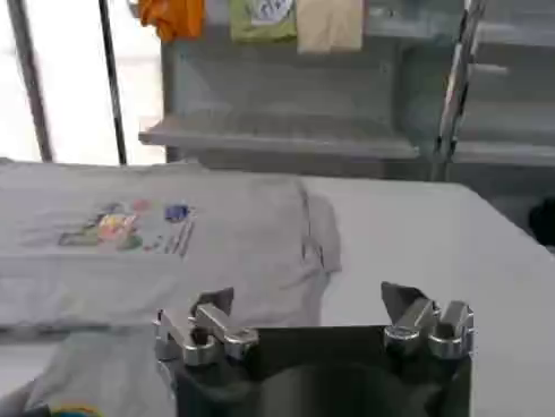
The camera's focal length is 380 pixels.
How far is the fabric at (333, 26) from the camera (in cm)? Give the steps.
Physical size ≈ 18.6 cm
Edge pixels: (297, 26), (361, 26)
Apparent size = 361 - 297 = 64 px
Depth = focal length · physical size / apparent size = 380 · 18.6 / 64 = 110.4 cm
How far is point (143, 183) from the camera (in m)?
0.61
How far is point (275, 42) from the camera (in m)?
1.09
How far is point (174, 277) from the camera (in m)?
0.38
